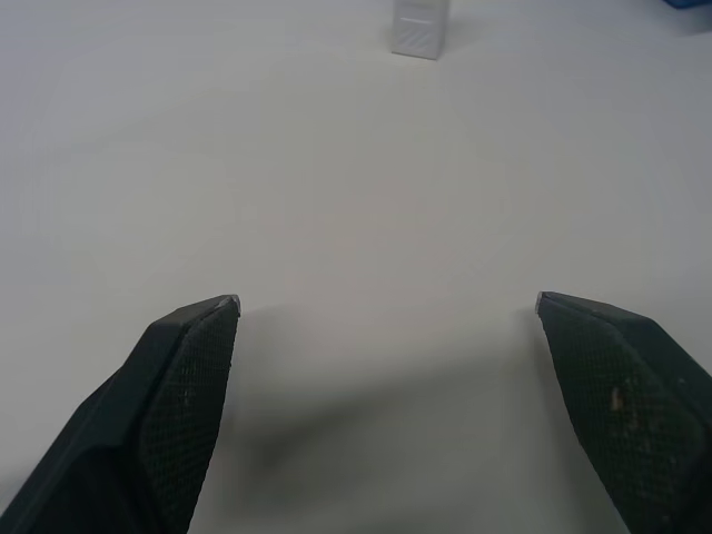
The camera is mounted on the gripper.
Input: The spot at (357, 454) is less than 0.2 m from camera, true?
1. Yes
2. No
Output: 1. Yes
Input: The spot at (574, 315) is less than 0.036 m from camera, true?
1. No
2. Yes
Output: 1. No
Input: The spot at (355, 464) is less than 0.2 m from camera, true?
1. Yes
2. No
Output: 1. Yes
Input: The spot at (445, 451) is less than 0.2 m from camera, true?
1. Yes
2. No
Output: 1. Yes
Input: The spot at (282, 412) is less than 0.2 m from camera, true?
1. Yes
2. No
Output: 1. Yes
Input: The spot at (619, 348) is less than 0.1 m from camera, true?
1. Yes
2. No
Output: 1. Yes
